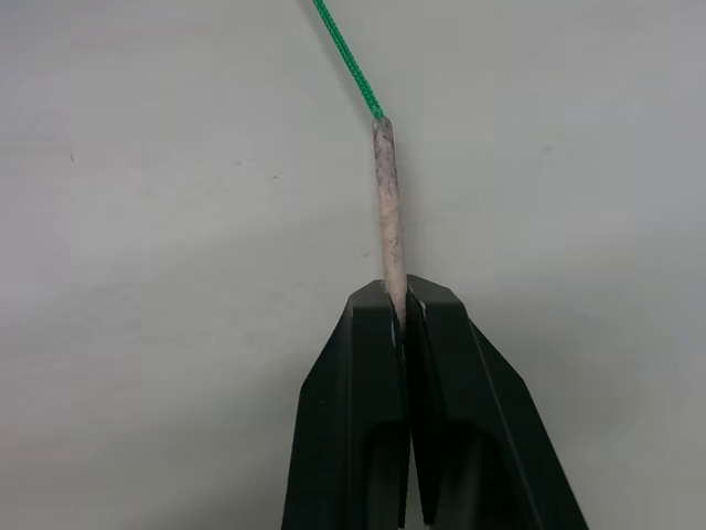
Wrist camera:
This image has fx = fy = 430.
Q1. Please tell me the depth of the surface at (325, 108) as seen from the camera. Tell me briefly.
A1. The surface at (325, 108) sits about 11.4 cm away.

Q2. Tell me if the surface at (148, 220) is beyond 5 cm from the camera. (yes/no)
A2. Yes.

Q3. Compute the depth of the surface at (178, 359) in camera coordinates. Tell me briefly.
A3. It's about 9.7 cm away.

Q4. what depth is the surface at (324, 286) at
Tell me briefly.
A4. Around 10.2 cm.

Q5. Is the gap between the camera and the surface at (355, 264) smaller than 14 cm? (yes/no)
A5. Yes.

